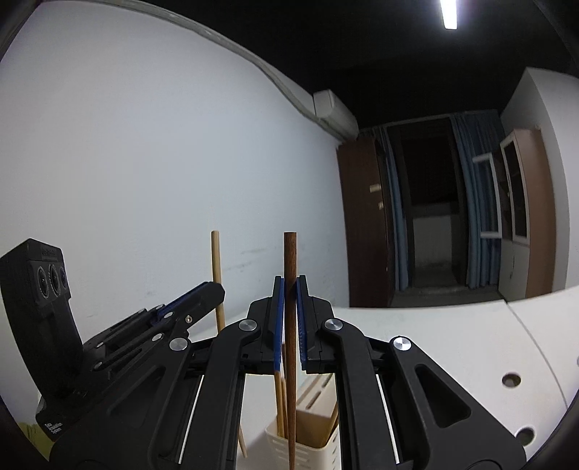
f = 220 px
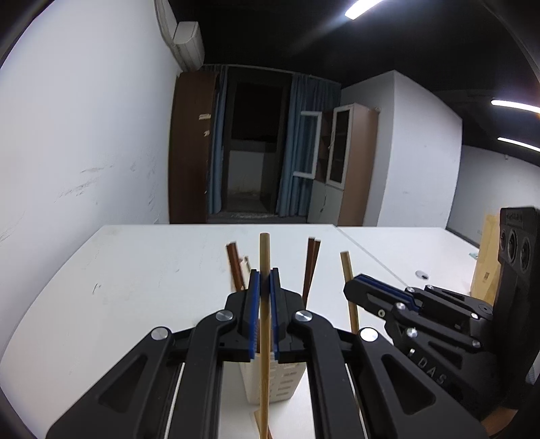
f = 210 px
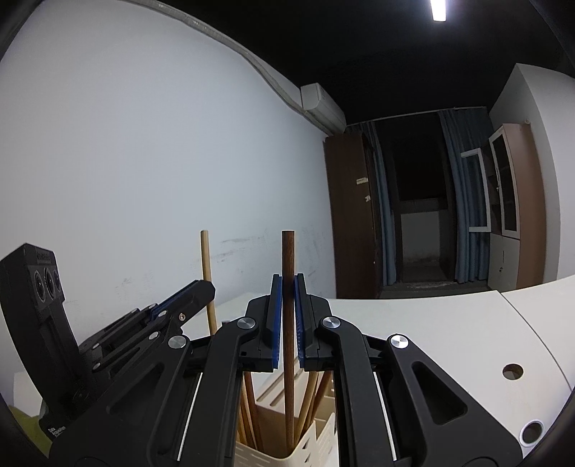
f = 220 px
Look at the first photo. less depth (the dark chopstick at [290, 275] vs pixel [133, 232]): dark chopstick at [290, 275]
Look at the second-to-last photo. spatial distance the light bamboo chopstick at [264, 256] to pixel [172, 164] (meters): 2.15
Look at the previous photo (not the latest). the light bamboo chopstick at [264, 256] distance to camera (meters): 0.12
